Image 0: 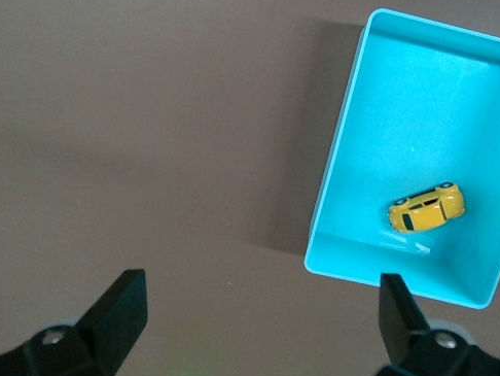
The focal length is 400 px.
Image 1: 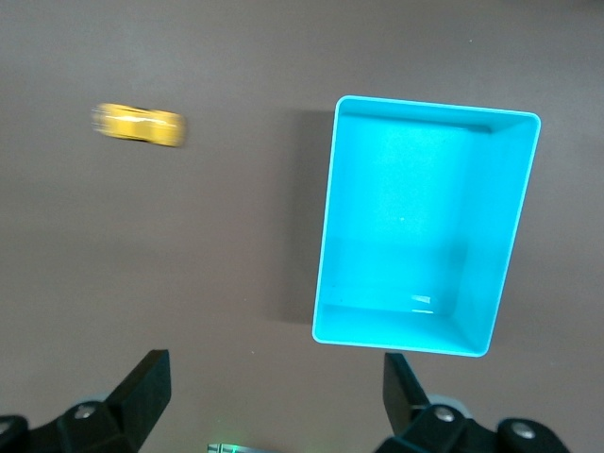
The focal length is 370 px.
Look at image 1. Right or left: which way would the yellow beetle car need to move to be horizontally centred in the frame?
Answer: right
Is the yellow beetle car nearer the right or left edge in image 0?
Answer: right
